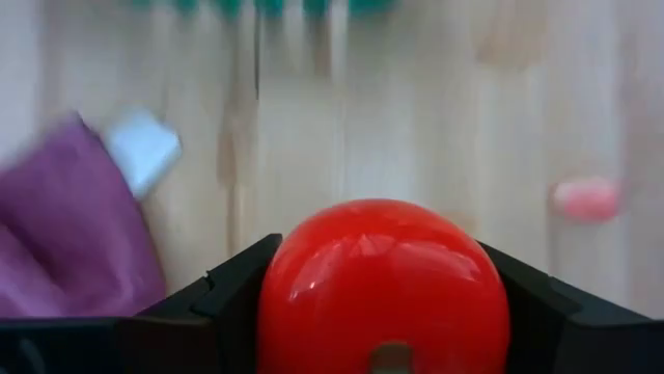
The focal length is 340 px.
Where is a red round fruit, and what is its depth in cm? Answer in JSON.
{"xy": [384, 279], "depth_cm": 6.1}
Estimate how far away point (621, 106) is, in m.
0.211
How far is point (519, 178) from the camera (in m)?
0.205
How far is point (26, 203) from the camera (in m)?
0.185
